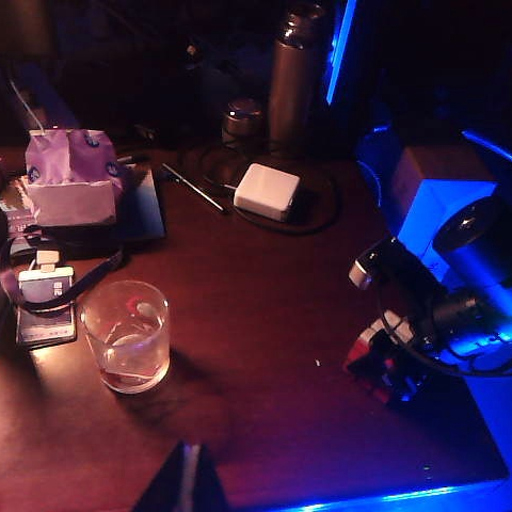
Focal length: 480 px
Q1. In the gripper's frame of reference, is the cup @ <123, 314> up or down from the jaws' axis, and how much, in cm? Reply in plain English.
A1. It's 21.8 centimeters down in the gripper's frame.

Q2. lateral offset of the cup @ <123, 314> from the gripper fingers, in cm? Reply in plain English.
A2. My estimate is 11.4 centimeters to the left.

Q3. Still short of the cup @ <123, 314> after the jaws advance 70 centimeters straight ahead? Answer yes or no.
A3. No

